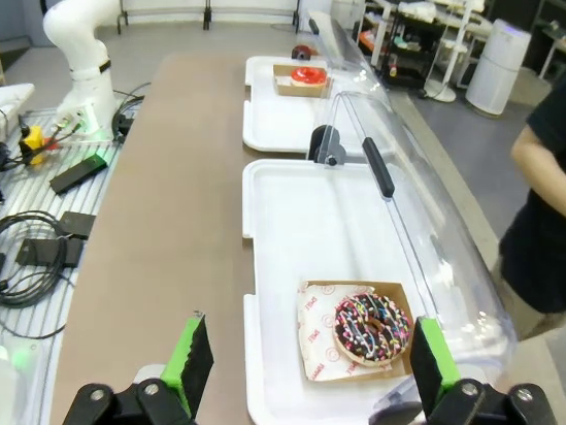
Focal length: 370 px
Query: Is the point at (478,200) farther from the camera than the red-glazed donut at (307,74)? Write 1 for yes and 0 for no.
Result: 1
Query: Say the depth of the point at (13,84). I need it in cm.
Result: About 275.3 centimeters from the camera.
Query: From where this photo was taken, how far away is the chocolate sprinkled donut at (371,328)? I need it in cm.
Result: Its depth is about 41.2 centimeters.
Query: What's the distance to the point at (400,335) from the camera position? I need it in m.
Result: It's 0.409 meters away.
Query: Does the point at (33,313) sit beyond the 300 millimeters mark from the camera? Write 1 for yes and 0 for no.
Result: 1
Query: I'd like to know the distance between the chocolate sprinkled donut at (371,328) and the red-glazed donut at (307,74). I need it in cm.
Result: Roughly 70.2 centimeters in a straight line.
